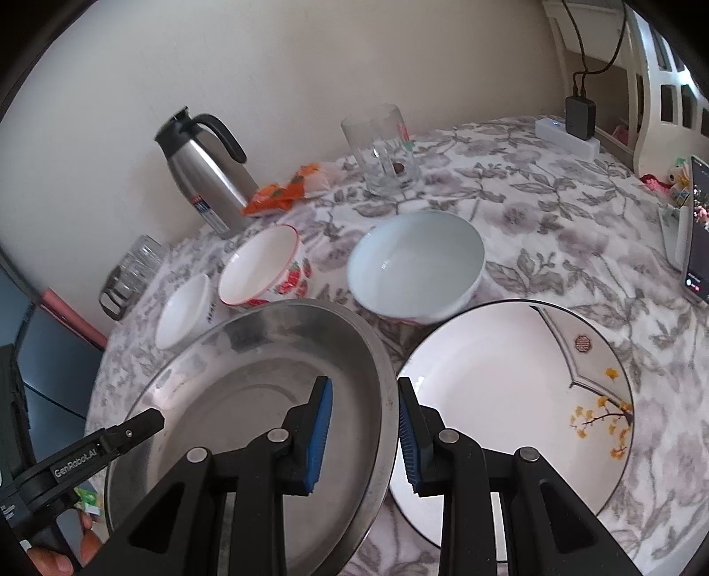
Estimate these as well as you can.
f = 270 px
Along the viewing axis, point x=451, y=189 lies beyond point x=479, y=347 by 12 cm.
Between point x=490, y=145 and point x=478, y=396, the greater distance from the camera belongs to point x=490, y=145.
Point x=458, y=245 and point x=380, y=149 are 18 cm apart.
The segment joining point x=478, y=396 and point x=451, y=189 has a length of 26 cm.
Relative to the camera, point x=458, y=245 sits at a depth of 22 cm.
